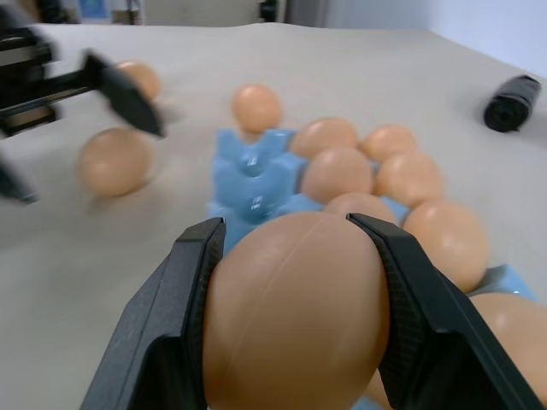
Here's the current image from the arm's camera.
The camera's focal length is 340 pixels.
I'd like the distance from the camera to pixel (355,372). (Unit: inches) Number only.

2.6

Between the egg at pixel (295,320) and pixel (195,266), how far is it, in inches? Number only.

0.9

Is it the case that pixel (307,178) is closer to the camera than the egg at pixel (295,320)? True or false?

false

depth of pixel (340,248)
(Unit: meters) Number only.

0.073

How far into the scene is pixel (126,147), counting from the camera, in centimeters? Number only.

21.5

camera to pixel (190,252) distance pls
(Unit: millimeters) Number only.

76

